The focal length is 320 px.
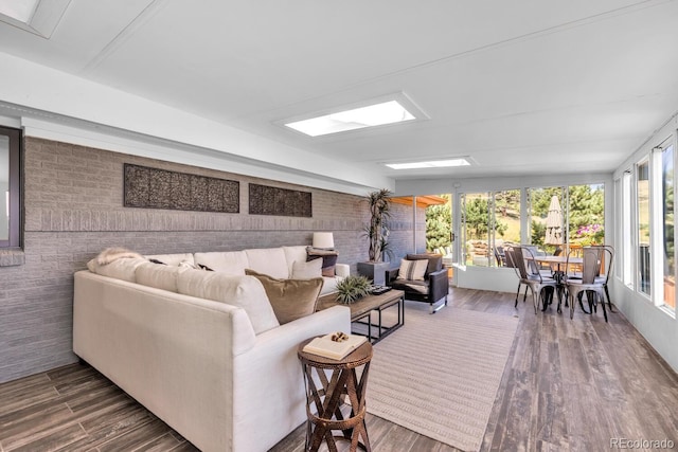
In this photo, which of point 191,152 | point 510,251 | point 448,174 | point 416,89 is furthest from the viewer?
point 448,174

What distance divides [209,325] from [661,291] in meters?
4.62

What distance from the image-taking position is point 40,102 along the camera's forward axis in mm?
2543

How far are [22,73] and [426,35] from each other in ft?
9.77

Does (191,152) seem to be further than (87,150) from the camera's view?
Yes

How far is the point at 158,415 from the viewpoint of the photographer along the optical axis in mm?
2057

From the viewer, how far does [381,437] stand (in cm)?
204

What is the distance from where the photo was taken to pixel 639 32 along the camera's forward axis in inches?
74.5

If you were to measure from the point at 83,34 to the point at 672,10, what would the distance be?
3.45 m

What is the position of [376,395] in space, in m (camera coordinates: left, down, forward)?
(-0.30, 1.34, 2.55)

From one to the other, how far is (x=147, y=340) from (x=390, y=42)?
250 centimetres

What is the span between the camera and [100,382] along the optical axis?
2.73 metres

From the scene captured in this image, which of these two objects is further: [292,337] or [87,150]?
[87,150]

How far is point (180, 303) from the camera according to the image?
186 cm

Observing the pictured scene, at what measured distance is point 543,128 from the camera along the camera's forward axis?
3705 millimetres

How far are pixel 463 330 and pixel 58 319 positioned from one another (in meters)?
4.39

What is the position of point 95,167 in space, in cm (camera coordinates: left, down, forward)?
(241, -58, 320)

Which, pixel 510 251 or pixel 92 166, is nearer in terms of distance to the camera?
pixel 92 166

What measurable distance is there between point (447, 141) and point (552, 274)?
3.46 metres

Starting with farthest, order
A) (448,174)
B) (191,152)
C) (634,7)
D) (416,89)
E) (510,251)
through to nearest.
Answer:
(448,174)
(510,251)
(191,152)
(416,89)
(634,7)

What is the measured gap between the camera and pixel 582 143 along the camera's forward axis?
13.8 ft

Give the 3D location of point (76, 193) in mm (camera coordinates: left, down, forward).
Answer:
(2501, -313, 3070)

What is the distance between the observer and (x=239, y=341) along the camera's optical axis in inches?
64.1
